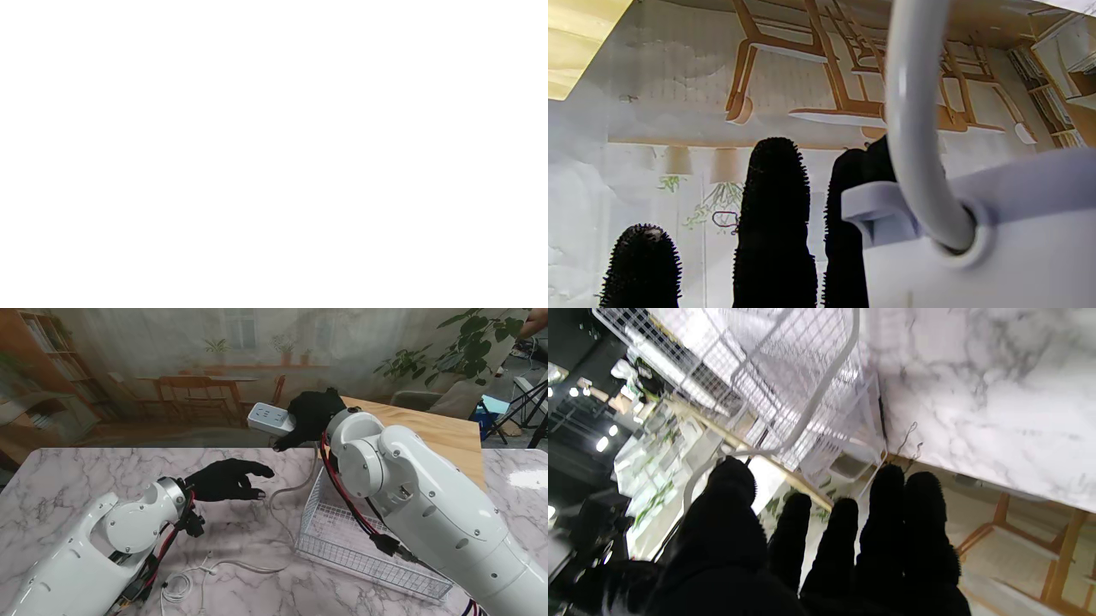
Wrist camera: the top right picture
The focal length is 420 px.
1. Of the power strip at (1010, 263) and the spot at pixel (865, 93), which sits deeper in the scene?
The spot at pixel (865, 93).
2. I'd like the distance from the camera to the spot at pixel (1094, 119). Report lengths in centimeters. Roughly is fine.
95 centimeters.
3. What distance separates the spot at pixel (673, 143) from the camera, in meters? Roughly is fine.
0.55 meters.
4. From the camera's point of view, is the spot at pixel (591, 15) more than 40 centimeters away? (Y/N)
N.
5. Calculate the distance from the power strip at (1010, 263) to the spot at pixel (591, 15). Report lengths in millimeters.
235 millimeters.
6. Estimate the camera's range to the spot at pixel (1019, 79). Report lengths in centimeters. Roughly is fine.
91 centimeters.
